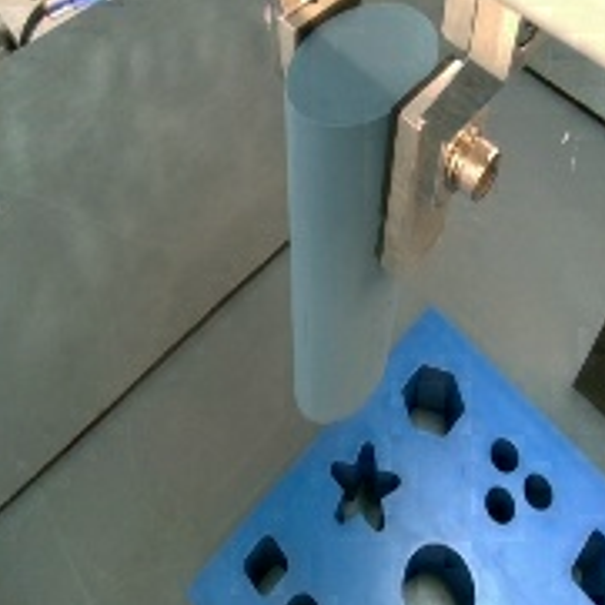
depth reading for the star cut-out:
36.6 cm
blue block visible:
Y
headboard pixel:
not in the image
